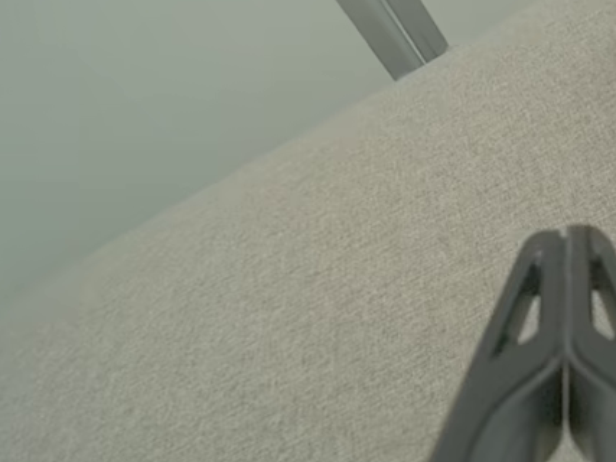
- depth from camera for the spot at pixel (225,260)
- Approximately 39.4 cm
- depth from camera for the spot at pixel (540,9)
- Approximately 41.3 cm
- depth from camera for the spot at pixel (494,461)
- Approximately 6.8 cm
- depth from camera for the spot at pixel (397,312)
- Approximately 27.5 cm
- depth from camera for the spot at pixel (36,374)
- Approximately 43.8 cm
